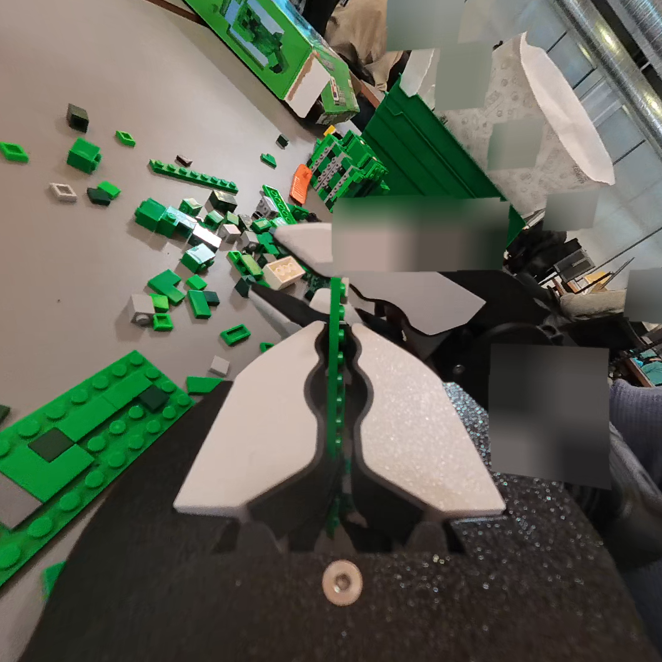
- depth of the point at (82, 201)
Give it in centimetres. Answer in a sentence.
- It's 17.0 cm away.
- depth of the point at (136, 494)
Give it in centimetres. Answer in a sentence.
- It's 6.4 cm away.
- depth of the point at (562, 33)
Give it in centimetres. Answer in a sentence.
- It's 475.6 cm away.
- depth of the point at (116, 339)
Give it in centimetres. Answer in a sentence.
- It's 14.0 cm away.
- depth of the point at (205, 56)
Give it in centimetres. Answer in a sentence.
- It's 40.6 cm away.
